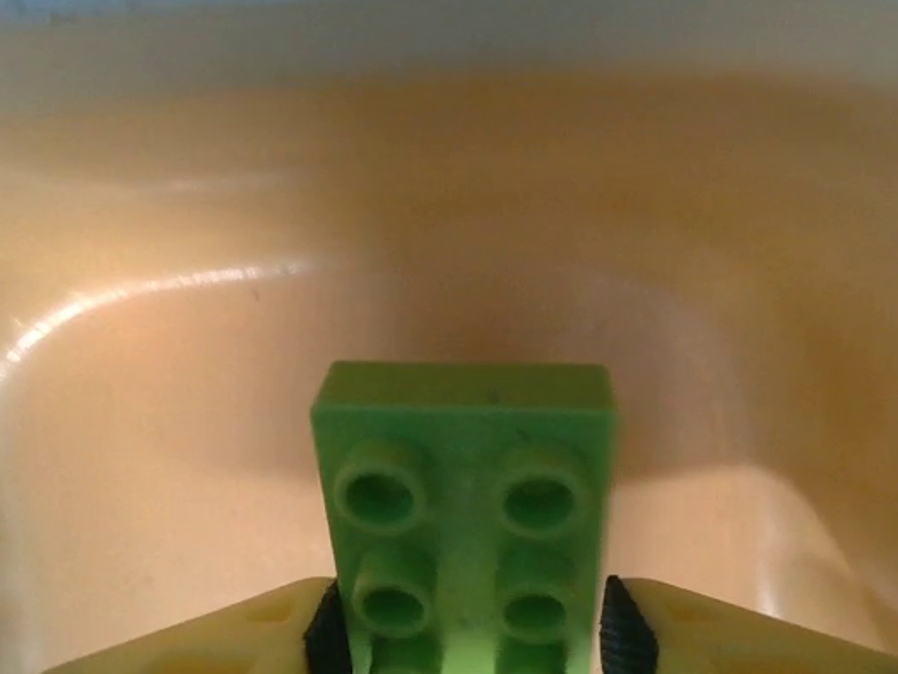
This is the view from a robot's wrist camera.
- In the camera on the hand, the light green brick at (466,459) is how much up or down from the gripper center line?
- Go 31 millimetres up.
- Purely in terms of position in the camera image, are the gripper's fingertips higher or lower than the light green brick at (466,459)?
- In the camera image, the gripper's fingertips appear lower than the light green brick at (466,459).
